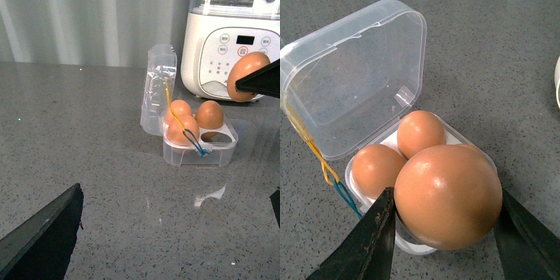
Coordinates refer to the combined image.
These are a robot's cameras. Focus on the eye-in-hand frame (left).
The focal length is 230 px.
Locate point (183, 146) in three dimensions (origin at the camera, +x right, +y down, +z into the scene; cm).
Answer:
(5.5, 0.9, 29.3)

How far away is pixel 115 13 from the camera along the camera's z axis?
66.6 centimetres

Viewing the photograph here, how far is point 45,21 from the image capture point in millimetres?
693

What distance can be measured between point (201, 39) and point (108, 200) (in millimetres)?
348

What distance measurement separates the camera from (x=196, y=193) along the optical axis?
0.27 meters

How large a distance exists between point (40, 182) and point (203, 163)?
208 millimetres

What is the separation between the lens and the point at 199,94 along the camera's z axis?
19.59 inches

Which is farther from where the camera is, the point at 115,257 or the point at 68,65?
the point at 68,65

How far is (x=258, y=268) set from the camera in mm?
194

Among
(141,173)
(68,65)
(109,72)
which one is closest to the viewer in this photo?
(141,173)

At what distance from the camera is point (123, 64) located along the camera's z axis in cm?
73.8

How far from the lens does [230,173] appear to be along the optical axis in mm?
303

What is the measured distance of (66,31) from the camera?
0.70m

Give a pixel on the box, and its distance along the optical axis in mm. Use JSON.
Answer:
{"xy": [217, 157], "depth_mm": 304}

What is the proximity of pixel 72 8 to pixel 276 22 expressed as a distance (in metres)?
0.53

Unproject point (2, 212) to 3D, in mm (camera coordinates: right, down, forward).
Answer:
(-143, 76, 250)

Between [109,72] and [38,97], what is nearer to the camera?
[38,97]

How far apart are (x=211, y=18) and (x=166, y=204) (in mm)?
353
